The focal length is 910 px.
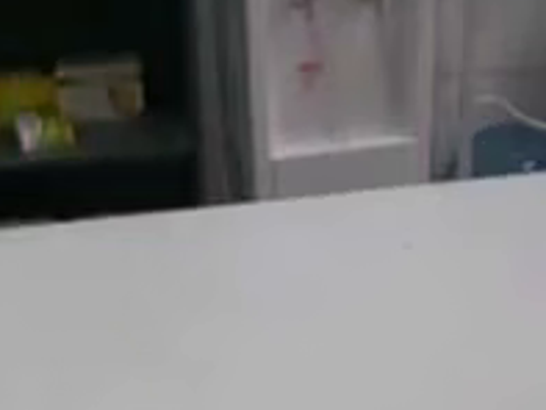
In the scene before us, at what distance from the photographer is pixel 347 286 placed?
386 mm

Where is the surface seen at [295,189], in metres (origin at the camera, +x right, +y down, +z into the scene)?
(0.036, -0.023, 1.458)

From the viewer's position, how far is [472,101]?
178.3 cm

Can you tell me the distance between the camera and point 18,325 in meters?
0.369

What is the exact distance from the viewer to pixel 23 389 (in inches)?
12.96

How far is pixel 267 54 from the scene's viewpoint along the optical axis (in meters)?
1.362

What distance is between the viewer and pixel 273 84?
1394 millimetres

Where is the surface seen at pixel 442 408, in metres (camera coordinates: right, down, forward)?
(0.058, 0.070, 0.308)

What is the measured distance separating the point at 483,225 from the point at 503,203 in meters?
0.025

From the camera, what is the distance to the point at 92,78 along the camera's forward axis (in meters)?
1.585

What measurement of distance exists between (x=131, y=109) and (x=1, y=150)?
23.9 cm

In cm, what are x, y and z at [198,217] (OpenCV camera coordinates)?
(-3.7, 0.7, 45.0)

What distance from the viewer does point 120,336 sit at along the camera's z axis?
14.07 inches

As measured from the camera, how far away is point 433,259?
40.3 cm
